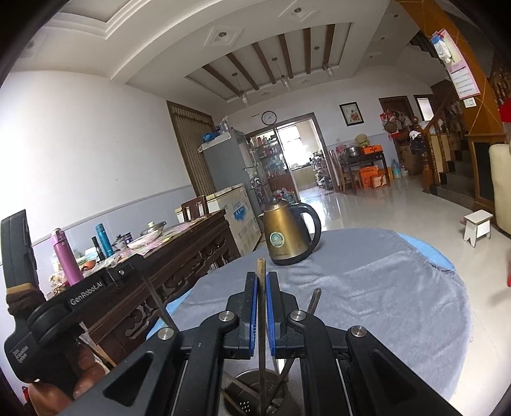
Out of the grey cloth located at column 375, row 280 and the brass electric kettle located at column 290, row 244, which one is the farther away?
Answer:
The brass electric kettle
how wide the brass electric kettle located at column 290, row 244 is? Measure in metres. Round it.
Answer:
0.19 metres
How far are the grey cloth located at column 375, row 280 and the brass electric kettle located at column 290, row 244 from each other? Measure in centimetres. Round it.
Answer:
31 centimetres
